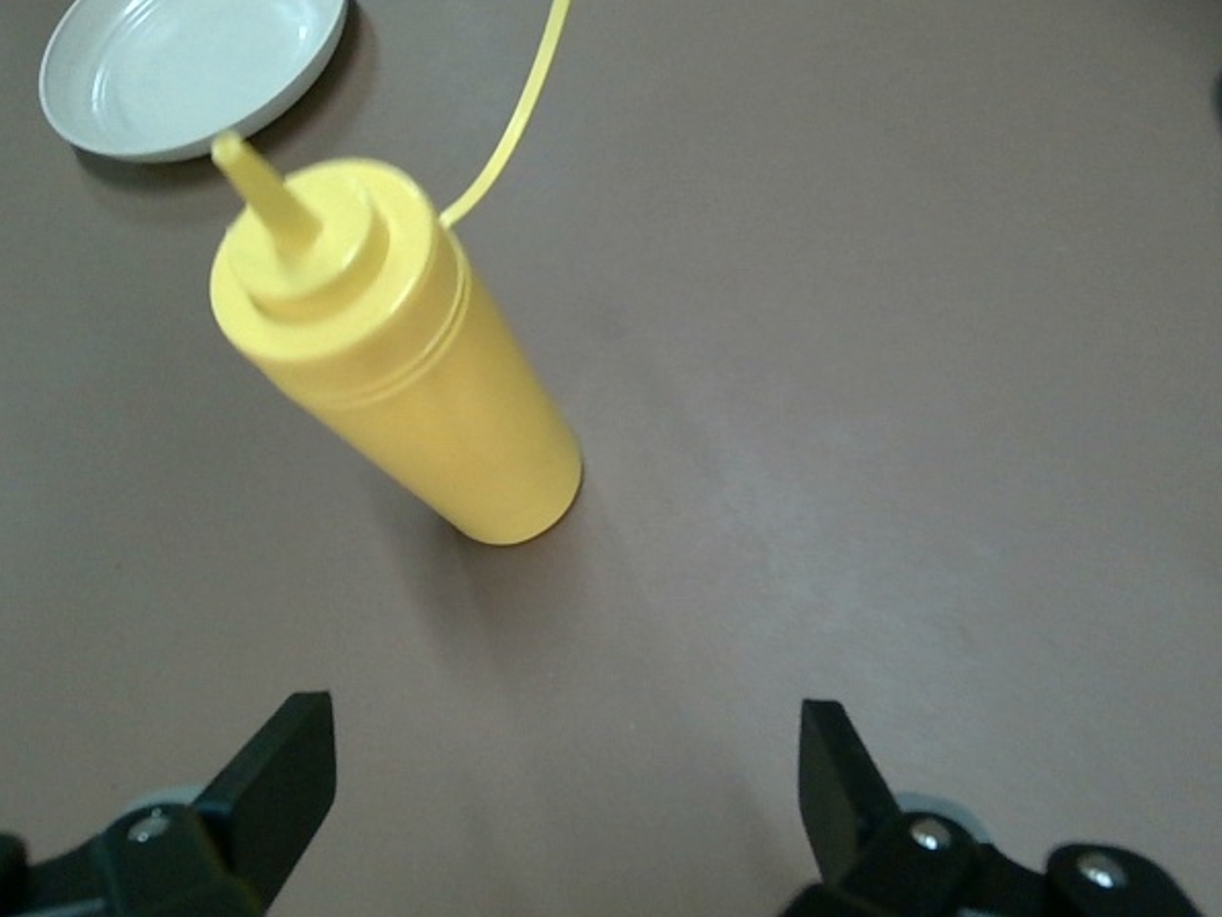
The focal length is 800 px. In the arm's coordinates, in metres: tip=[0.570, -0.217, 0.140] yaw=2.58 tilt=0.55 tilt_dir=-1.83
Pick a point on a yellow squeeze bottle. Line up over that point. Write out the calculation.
Yellow squeeze bottle: at (406, 364)
Spot straight below the gripper: (664, 738)
Offset right in the picture ≈ -0.044 m
Offset up in the picture ≈ 0.086 m
Picture right, in the arm's axes = (cos(yaw), sin(yaw)) = (cos(2.58), sin(2.58)) = (-0.846, 0.533)
Picture up, in the arm's axes = (-sin(yaw), cos(yaw)) = (-0.533, -0.846)
Move = offset right × picture right + offset up × picture up = -0.044 × (-0.846, 0.533) + 0.086 × (-0.533, -0.846) = (-0.009, -0.096) m
Goal = tip + move = (0.570, -0.217) + (-0.009, -0.096) = (0.561, -0.313) m
Distance to move = √((-0.009)² + (-0.096)²) = 0.096 m
Lined up already (within 0.02 m)? 0.096 ≥ 0.02, so no
